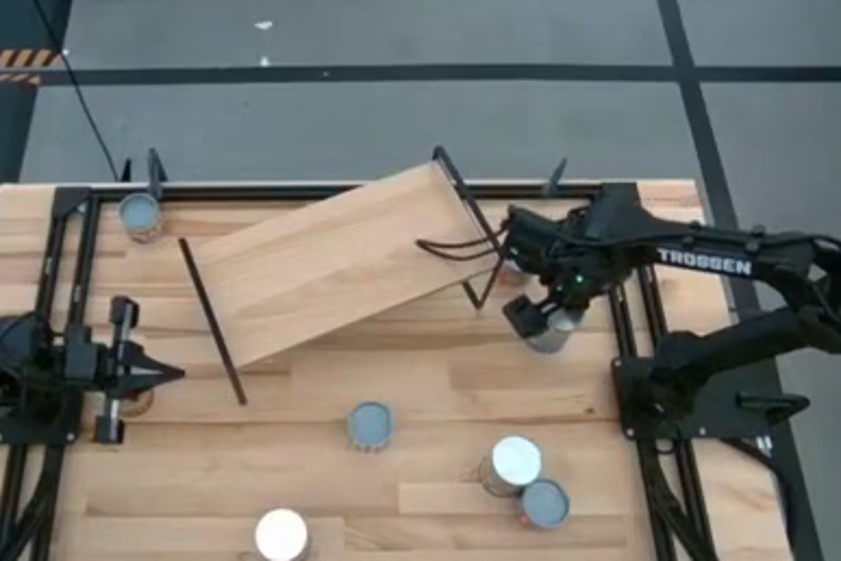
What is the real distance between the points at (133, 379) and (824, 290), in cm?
76.9
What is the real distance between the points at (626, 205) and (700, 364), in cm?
25.1
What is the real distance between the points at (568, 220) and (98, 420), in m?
0.611
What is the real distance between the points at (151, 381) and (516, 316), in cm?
48.2
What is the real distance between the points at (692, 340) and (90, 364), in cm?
75.0
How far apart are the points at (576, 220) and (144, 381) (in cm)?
56.1
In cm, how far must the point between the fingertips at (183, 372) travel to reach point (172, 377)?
1.5
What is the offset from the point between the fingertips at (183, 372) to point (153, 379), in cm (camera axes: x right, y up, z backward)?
-3.5, -0.7, 1.0
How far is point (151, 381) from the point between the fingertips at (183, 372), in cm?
4.0
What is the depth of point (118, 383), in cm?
84.2
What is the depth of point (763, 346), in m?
0.785
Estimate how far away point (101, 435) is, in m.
0.818
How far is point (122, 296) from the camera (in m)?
0.858
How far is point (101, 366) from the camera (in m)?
0.841
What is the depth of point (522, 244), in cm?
85.7
